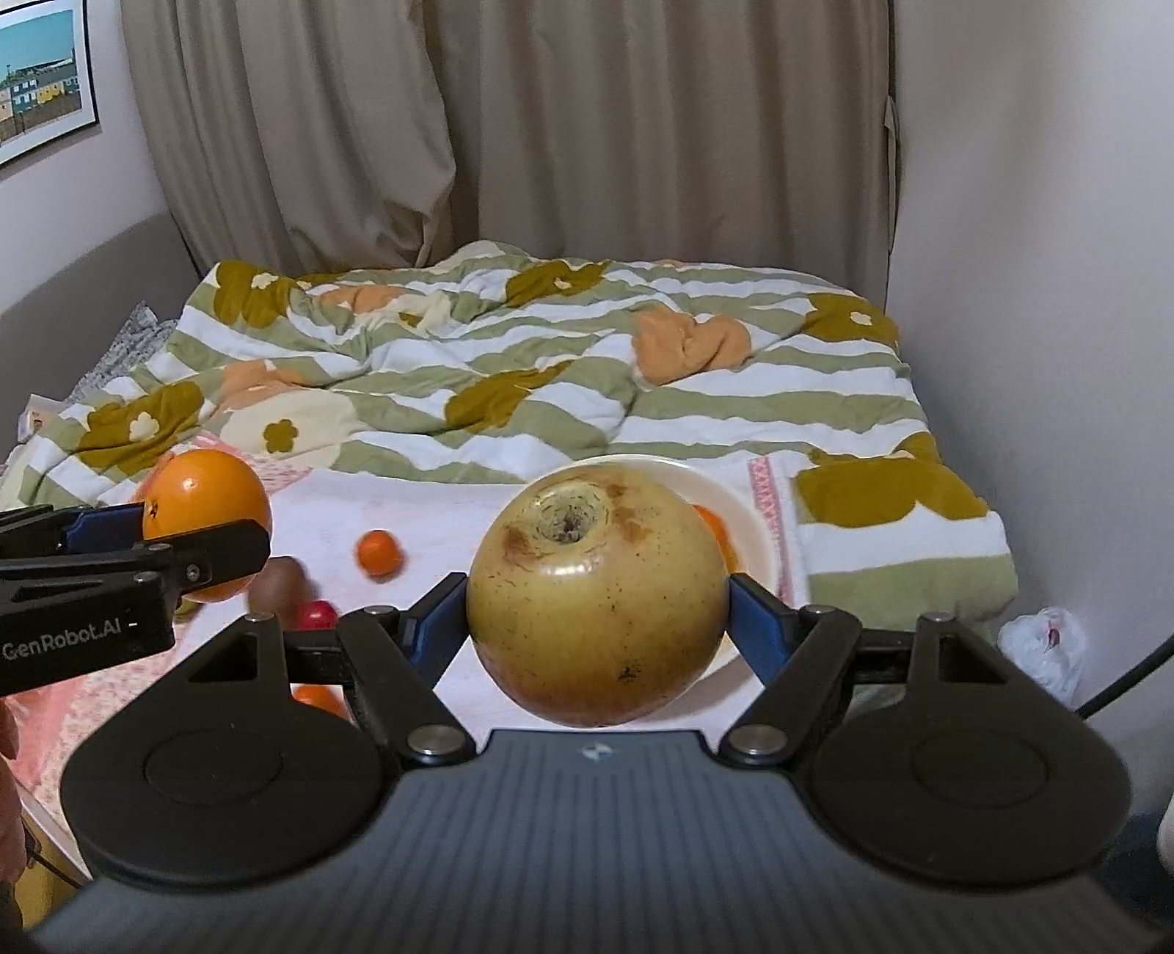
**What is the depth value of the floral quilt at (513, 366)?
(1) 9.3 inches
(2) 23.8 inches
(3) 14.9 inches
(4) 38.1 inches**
(4)

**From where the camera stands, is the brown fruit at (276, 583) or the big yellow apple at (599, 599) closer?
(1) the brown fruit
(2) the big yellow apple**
(2)

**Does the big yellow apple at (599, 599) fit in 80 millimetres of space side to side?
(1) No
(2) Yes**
(2)

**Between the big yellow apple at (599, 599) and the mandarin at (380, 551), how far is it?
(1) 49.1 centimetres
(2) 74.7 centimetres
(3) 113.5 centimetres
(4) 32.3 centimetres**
(4)

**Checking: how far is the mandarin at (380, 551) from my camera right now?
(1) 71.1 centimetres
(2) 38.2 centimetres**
(2)

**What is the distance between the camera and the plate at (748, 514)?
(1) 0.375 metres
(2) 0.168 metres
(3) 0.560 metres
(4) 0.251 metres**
(1)

